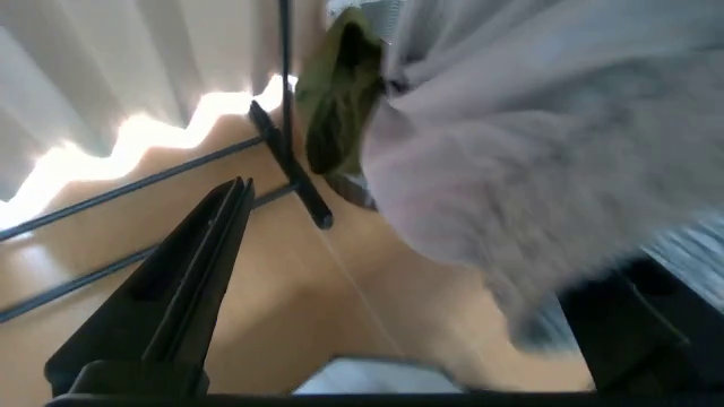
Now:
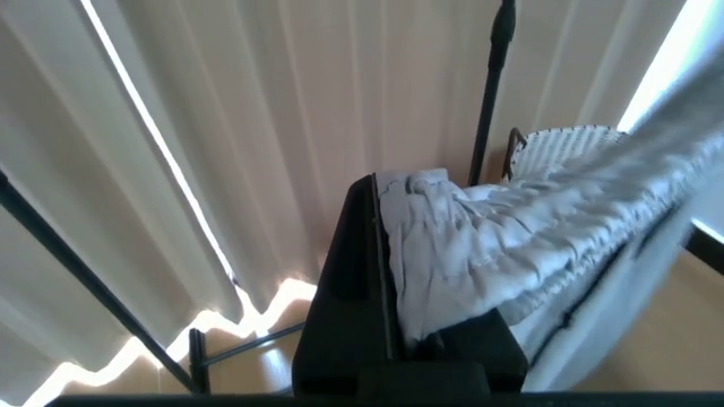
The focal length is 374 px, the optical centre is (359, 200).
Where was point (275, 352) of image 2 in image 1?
[34, 249]
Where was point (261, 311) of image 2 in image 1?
[4, 196]
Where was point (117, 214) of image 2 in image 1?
out of view
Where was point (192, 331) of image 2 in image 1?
out of view
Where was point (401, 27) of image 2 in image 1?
out of view
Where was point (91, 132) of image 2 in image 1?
out of view
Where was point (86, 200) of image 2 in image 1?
out of view
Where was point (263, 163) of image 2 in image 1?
out of view
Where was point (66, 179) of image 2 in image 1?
out of view
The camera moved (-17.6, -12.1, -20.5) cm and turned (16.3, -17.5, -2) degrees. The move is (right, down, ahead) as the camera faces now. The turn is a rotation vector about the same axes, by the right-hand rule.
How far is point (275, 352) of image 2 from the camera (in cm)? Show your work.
In image 1: (34, 249)
Lens distortion: small
Without the rotation = (34, 249) rotated by (-16.3, 17.5, 2) degrees = (180, 336)
Parallax in x = 180 - 275 = -95 px
Pixels from centre = 180 - 359 = -179 px
Depth = (focal length × move right - pixels from centre × move ahead) / parallax = (374 × (-17.6) - (-179) × (-20.5)) / (-95) = (-6582.4 - 3669.5) / (-95) = -10251.9 / (-95) = 107.9 cm
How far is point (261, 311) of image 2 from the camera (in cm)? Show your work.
In image 1: (4, 196)
Lens distortion: small
Without the rotation = (4, 196) rotated by (-16.3, 17.5, 2) degrees = (169, 287)
Parallax in x = 169 - 261 = -92 px
Pixels from centre = 169 - 359 = -190 px
Depth = (focal length × move right - pixels from centre × move ahead) / parallax = (374 × (-17.6) - (-190) × (-20.5)) / (-92) = (-6582.4 - 3895) / (-92) = -10477.4 / (-92) = 113.9 cm
